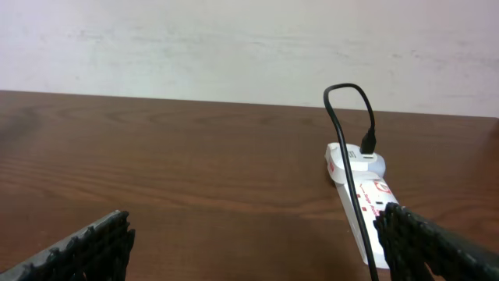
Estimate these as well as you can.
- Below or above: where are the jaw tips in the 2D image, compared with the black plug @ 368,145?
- Below.
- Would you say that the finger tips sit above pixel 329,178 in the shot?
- No.
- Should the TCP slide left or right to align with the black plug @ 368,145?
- Right.
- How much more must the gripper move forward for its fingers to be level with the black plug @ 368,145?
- 23.2 cm.
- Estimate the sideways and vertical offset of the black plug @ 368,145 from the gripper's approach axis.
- 16.0 cm to the right / 7.6 cm down.
